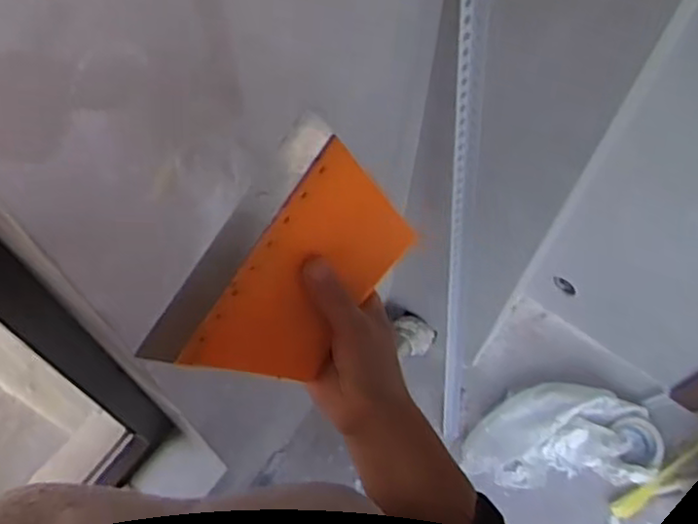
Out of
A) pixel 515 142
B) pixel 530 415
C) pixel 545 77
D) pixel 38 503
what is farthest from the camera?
pixel 530 415

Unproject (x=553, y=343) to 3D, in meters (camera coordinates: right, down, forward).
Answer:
(0.466, 0.185, 1.675)

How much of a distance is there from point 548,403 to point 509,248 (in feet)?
1.829

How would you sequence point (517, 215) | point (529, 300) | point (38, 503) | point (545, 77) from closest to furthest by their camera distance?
point (38, 503), point (545, 77), point (517, 215), point (529, 300)

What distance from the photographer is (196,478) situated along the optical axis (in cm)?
116.7

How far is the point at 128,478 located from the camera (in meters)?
1.186

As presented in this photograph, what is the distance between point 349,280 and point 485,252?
1.971ft

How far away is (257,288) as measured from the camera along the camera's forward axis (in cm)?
44.4

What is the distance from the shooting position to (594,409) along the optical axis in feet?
4.792

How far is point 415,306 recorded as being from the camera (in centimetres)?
149.8

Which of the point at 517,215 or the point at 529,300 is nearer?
the point at 517,215

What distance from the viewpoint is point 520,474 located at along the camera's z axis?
57.54 inches

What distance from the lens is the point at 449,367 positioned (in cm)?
133.4

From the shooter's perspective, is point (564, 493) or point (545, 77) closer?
point (545, 77)

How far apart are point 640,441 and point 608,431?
0.295 feet

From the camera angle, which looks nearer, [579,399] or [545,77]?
[545,77]

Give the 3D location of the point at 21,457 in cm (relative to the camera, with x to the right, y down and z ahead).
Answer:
(-90.2, 53.8, 202.8)

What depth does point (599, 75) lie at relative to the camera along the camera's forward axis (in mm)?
729

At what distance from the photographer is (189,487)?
3.840ft

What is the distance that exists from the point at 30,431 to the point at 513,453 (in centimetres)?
135.5

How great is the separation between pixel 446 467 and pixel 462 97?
1.494 ft

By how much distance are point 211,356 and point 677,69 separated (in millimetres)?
1033

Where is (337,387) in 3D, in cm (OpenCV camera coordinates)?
(-0.8, 8.3, 48.6)
